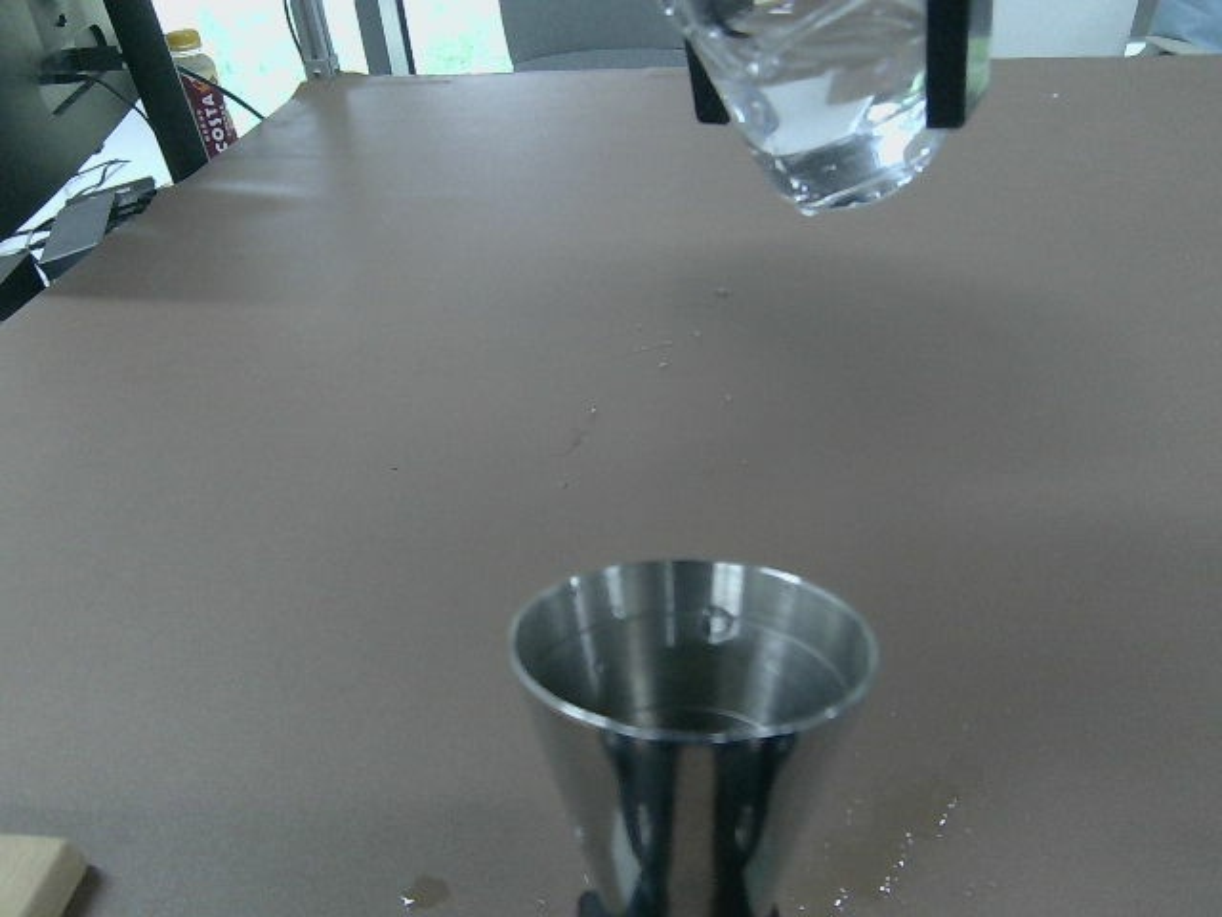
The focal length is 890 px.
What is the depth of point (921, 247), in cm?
64.7
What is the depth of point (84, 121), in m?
0.846
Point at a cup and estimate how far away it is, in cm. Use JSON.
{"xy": [694, 686], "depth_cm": 13.2}
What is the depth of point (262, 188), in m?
0.826
